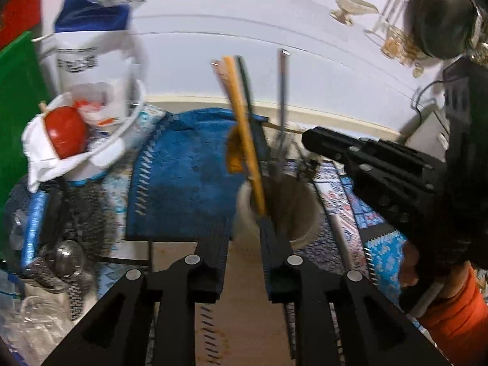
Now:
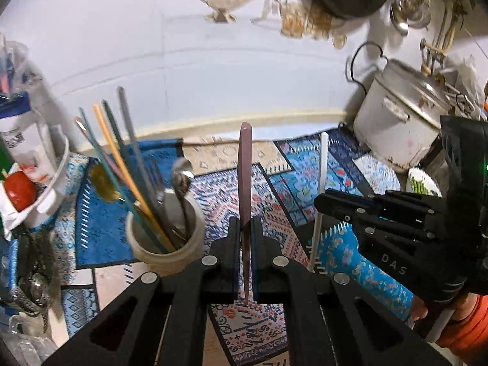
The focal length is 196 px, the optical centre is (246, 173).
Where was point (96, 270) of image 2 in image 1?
[154, 244]
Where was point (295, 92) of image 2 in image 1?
[371, 105]
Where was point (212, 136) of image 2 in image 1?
[296, 124]
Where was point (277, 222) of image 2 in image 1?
[346, 221]
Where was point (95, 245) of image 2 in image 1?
[156, 214]
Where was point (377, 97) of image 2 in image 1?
[433, 130]
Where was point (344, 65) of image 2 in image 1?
[413, 93]
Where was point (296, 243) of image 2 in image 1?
[359, 243]
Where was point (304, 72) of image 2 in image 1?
[384, 89]
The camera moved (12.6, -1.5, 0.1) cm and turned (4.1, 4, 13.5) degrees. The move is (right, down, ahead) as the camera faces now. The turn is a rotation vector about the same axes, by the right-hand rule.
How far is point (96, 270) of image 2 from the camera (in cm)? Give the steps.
In image 1: (154, 244)
Lens distortion: too large to triangulate
Depth by eye ≈ 21.2 cm
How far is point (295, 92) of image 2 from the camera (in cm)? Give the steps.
In image 1: (371, 105)
Lens distortion: too large to triangulate
Depth by eye ≈ 44.0 cm
